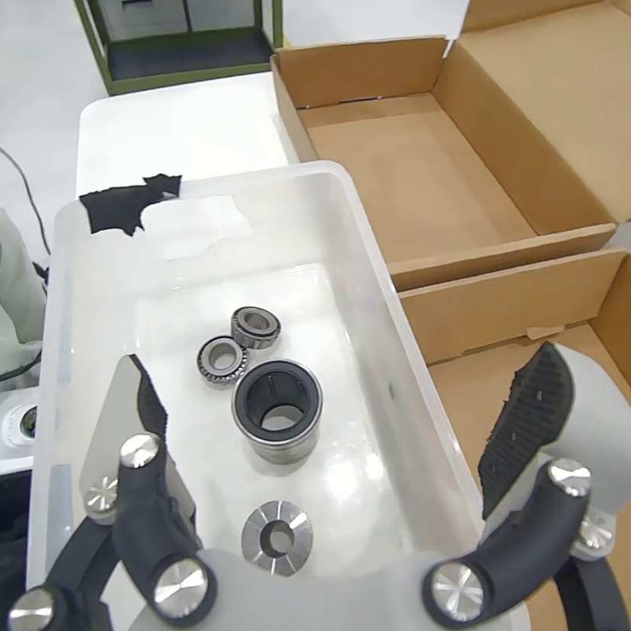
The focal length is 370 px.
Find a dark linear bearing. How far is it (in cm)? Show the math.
Location: (274, 385)
Endpoints: (233, 411), (320, 411)
Size in the image = 320 - 233 = 87 px
True size ≈ 5.0 cm
Depth = focal length * true size / size in the image = 370 * 5.0 / 87 = 21.3 cm
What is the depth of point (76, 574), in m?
0.073
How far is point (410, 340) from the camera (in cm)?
19.6
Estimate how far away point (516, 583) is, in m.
0.062
